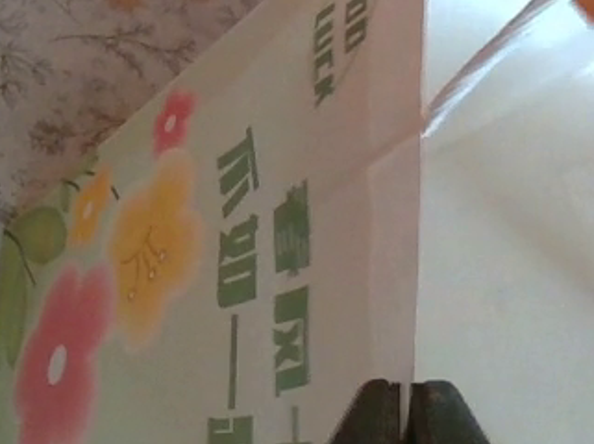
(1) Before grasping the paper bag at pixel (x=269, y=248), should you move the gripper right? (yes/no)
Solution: no
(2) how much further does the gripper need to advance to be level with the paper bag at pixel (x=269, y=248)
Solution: Around 2.4 inches to go.
